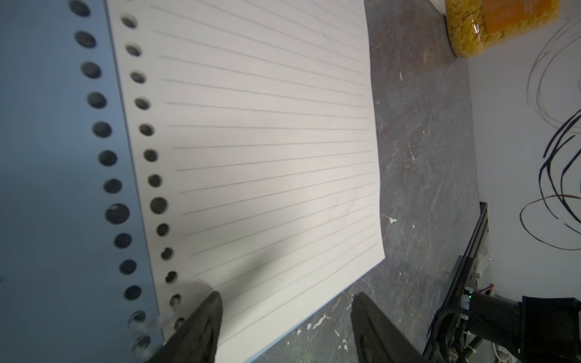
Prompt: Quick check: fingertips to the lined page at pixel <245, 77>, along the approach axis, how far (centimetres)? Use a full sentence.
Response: Measured along the approach axis, the fingertips are short of the lined page at pixel <245, 77> by 5.9 centimetres.

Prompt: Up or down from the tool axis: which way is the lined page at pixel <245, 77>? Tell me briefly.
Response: Shift up.

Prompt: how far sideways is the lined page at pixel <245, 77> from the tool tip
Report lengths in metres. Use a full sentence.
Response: With respect to the gripper tips, the lateral displacement of the lined page at pixel <245, 77> is 0.023 metres left.

